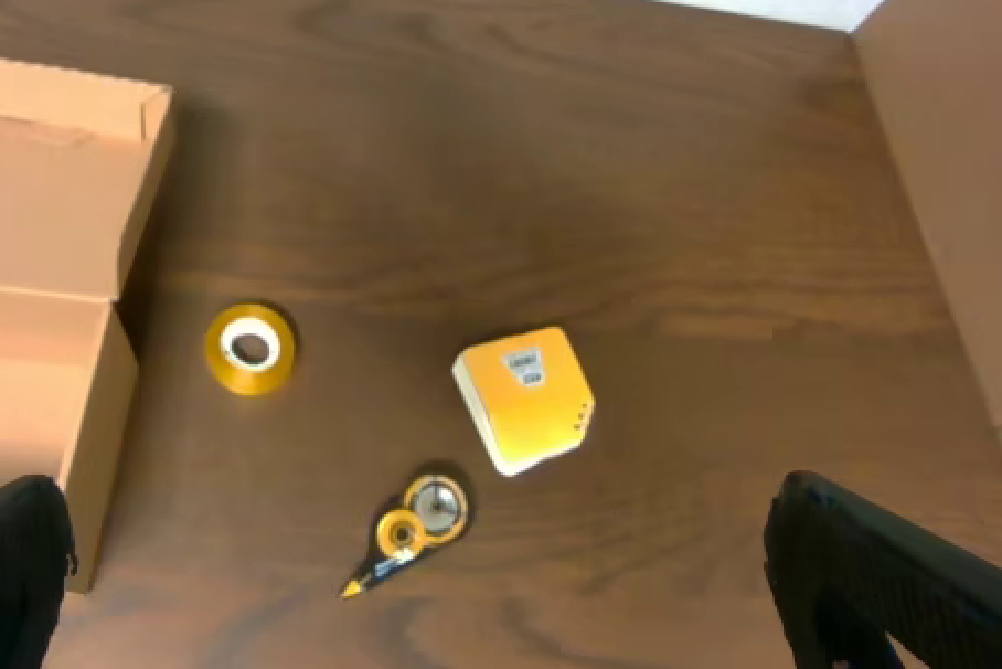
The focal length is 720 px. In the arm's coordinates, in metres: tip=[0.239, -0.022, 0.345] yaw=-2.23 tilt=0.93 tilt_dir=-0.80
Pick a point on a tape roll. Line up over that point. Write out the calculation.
Tape roll: at (250, 374)
Where the gripper would land: (301, 622)
Error right in the image ~ -0.042 m
Error up in the image ~ 0.138 m
Image right, in the arm's axes = (cos(yaw), sin(yaw)) = (cos(-2.23), sin(-2.23)) = (-0.612, -0.790)
Image up, in the arm's axes = (-sin(yaw), cos(yaw)) = (0.790, -0.612)
Move = error right * image right + error up * image up = -0.042 * (-0.612, -0.790) + 0.138 * (0.790, -0.612) = (0.135, -0.051) m
Target = tip + move = (0.239, -0.022) + (0.135, -0.051) = (0.374, -0.073) m
Length of the move = sqrt(0.135**2 + (-0.051)**2) = 0.144 m
Lined up before moving (within 0.02 m)? 0.144 >= 0.02, so no
